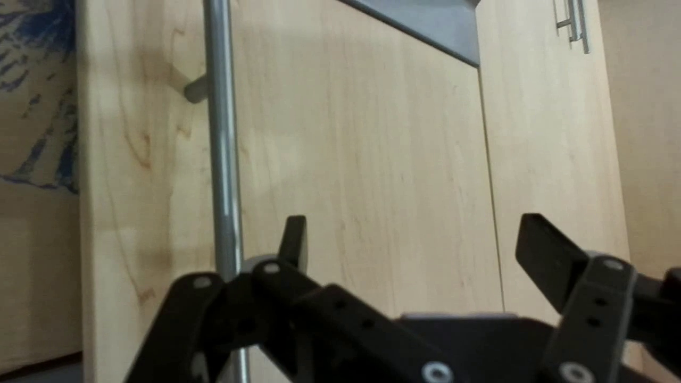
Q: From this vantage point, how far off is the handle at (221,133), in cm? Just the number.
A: 16.3
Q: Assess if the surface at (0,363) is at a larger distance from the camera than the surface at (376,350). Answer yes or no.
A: yes
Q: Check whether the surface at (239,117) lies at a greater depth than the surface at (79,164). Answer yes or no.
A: yes
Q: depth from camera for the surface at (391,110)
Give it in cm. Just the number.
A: 30.3
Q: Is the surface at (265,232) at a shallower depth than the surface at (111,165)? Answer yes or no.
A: no
